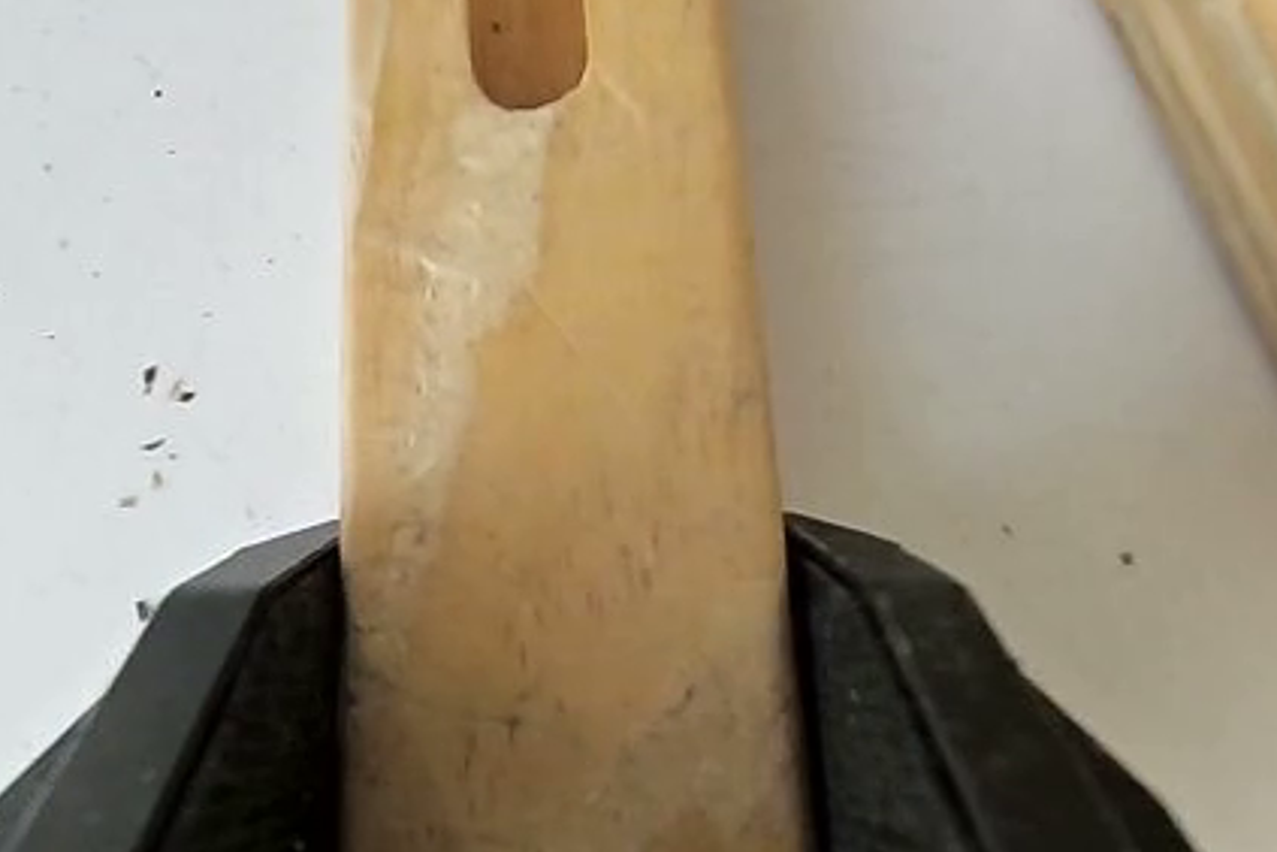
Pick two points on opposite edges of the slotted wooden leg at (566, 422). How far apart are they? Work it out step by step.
Physical size ≈ 3.9 cm
Edge pixels: (345, 422), (768, 422)
Apparent size = 768 - 345 = 423 px
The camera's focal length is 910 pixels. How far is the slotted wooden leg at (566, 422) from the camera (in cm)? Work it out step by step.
Depth = focal length × physical size / apparent size = 910 × 3.9 / 423 = 8.4 cm
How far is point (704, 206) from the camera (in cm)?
8.6
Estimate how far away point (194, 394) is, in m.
0.108
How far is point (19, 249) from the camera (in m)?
0.112
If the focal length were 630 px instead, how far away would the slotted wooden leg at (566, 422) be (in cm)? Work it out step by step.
Depth = focal length × physical size / apparent size = 630 × 3.9 / 423 = 5.8 cm
